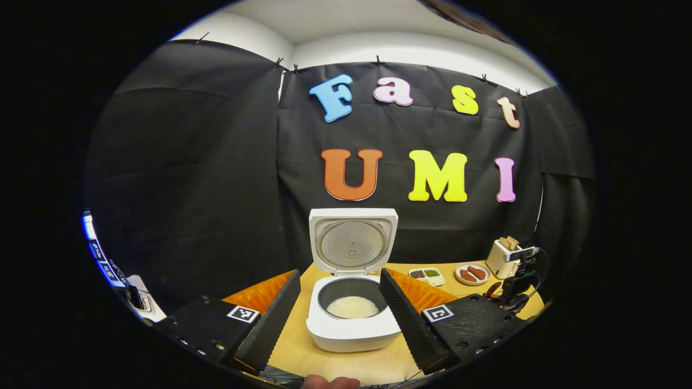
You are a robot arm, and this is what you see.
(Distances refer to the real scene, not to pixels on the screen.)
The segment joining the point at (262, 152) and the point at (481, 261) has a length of 125.5 cm.
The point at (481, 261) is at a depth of 61.2 cm.
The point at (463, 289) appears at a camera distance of 44.7 cm.
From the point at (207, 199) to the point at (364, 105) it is 86.9 cm.
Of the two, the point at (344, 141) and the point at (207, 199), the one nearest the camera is the point at (207, 199).
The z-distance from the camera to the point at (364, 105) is 77.0 cm.
